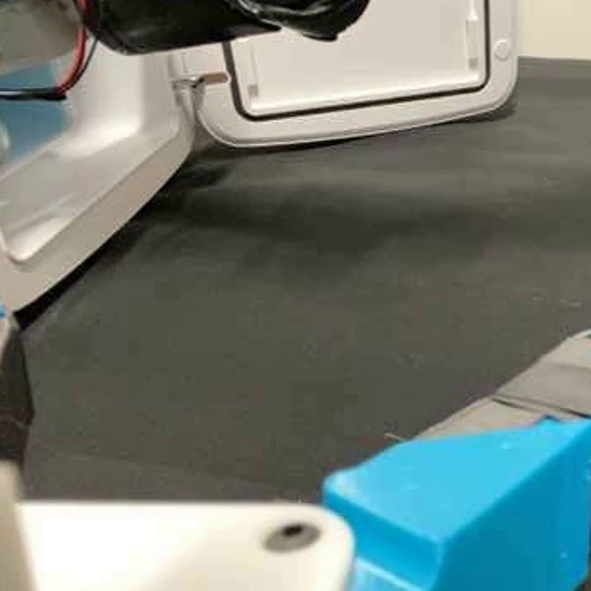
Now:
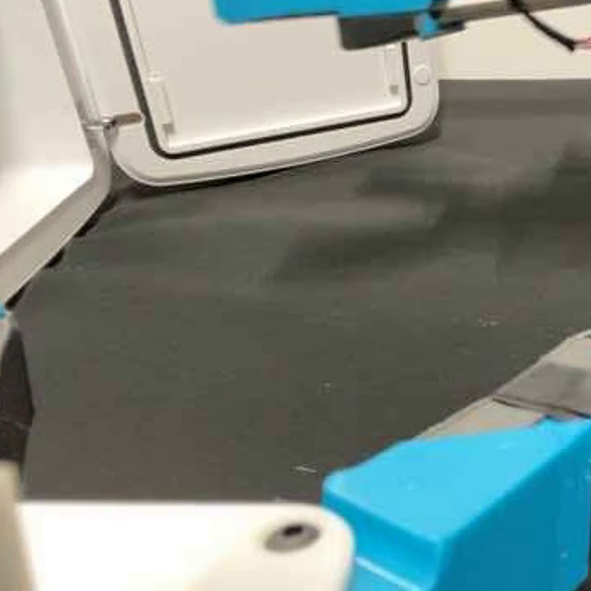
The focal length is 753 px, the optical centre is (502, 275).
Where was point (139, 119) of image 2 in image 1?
[225, 79]
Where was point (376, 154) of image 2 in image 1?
[453, 127]
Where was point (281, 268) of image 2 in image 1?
[357, 235]
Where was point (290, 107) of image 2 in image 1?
[369, 76]
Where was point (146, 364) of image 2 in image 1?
[227, 319]
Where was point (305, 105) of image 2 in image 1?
[384, 75]
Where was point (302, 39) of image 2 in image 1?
[386, 8]
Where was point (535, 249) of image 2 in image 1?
out of view
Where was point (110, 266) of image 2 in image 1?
[193, 222]
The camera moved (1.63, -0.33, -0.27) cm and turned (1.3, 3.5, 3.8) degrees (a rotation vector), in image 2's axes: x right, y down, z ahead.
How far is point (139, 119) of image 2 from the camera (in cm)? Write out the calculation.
Match in image 1: (225, 79)
Lens distortion: too large to triangulate
Depth by eye ≈ 56.3 cm
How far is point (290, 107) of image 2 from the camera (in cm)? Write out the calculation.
Match in image 1: (369, 76)
Lens distortion: small
Without the rotation = (369, 76) rotated by (-1.3, -3.5, -3.8) degrees = (309, 102)
Shift in x = 309 - 290 = 19 px
Pixels from centre = 309 - 502 = -193 px
Depth = (focal length · move right - pixels from centre · move ahead) / shift = (753 · 1.63 - (-193) · (-0.27)) / 19 = (1227.39 - 52.11) / 19 = 1175.28 / 19 = 61.9 cm
